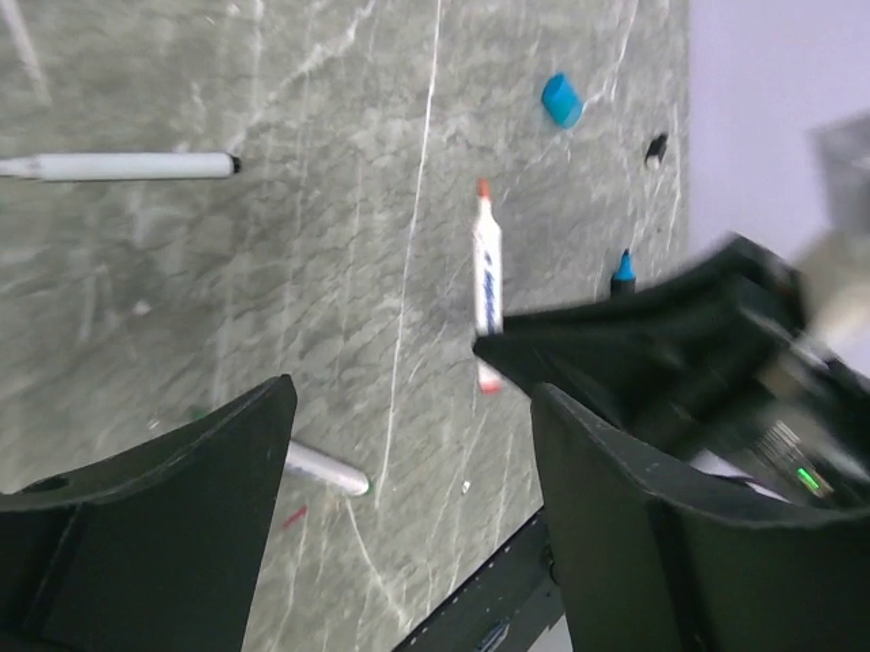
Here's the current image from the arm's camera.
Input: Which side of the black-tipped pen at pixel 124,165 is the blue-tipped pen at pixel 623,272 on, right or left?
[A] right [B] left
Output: [A]
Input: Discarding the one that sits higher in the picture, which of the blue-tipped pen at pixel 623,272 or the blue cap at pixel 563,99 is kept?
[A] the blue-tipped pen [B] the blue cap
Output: [A]
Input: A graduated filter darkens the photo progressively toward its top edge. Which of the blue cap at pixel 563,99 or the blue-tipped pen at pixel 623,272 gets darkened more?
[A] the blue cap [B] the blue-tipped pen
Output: [A]
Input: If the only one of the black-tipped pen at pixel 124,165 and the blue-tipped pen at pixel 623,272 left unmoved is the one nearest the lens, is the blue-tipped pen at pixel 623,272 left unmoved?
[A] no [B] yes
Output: [A]
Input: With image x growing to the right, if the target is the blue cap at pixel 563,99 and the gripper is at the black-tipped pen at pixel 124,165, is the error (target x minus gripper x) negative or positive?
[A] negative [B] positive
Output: [B]
